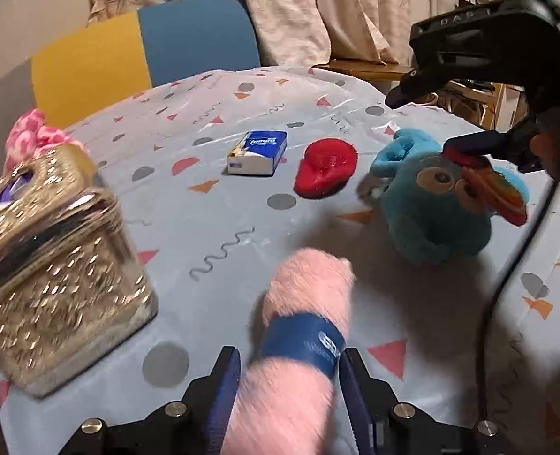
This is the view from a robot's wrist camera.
### Which of these is closer to the viewer: the spot at (123, 85) or the spot at (55, 290)? Reply in plain English.
The spot at (55, 290).

### Distance from the spot at (418, 238) to the spot at (225, 87) (m)? Reply in plain English.
About 0.494 m apart.

### What is the Euclidean distance between the spot at (224, 108) and the spot at (55, 290) (m)? Reply in plain English.
About 0.438 m apart.

### is the spot at (208, 294) more distant from the lens than the spot at (225, 87)
Return a boolean.
False

### Could you figure out which of the spot at (418, 238) and the spot at (201, 396) is farther away? Reply in plain English.
The spot at (418, 238) is deeper.

### is the spot at (224, 108) further away than 0.86 m from cam
Return a boolean.
False

